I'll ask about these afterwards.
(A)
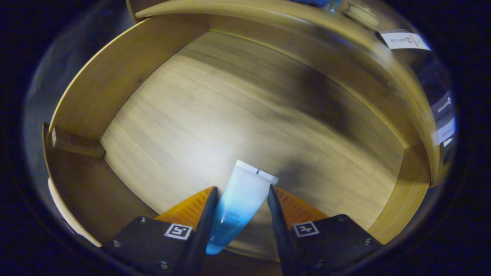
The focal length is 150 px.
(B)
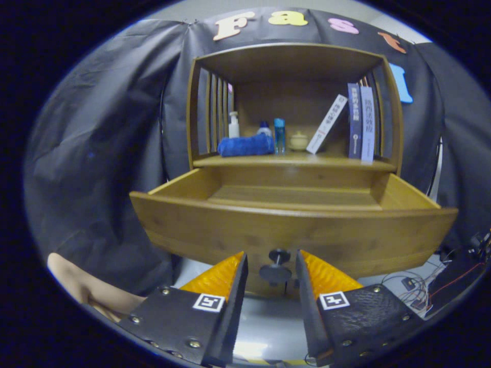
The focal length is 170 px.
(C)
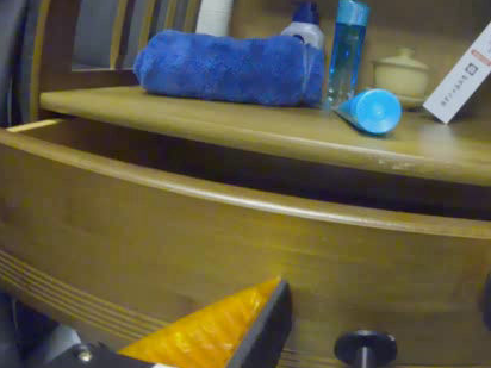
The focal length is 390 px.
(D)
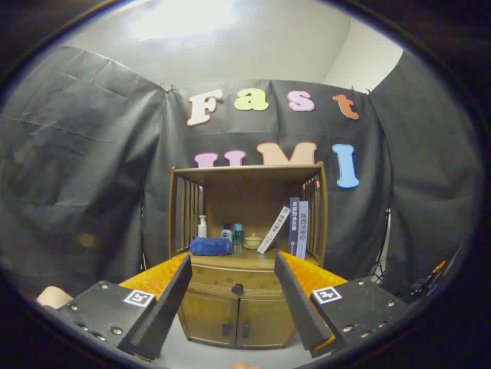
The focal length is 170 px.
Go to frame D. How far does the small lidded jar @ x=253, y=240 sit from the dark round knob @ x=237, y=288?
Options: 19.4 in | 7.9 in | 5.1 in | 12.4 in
12.4 in
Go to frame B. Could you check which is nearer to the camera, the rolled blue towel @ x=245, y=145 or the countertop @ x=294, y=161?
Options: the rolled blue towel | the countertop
the countertop
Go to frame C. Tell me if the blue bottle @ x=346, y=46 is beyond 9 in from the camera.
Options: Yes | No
Yes
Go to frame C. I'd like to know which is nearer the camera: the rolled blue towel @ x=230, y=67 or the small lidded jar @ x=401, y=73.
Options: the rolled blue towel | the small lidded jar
the rolled blue towel
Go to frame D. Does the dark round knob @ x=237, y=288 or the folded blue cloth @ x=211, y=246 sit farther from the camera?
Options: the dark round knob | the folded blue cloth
the folded blue cloth
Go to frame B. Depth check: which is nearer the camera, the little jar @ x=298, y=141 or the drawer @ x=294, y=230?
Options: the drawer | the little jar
the drawer
